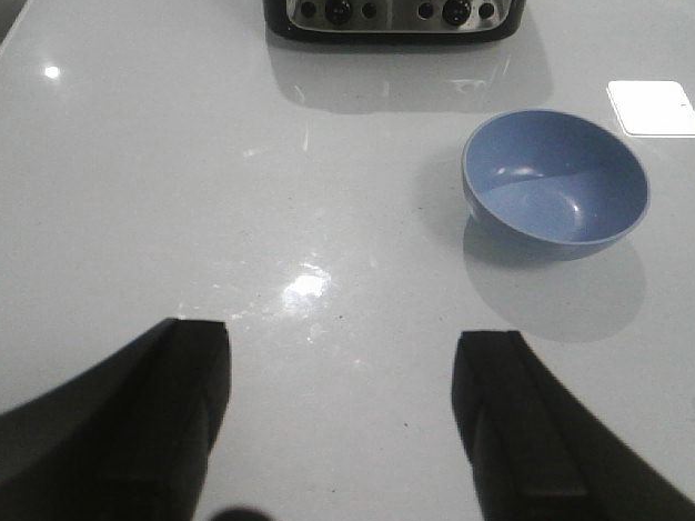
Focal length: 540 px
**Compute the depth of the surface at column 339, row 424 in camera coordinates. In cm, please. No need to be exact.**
35 cm

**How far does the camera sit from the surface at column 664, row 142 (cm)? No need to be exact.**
50 cm

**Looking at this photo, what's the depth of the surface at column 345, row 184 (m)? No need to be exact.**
0.47 m

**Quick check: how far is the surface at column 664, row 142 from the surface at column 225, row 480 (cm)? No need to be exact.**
46 cm

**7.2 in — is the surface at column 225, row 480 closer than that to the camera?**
no

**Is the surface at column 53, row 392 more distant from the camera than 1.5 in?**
yes

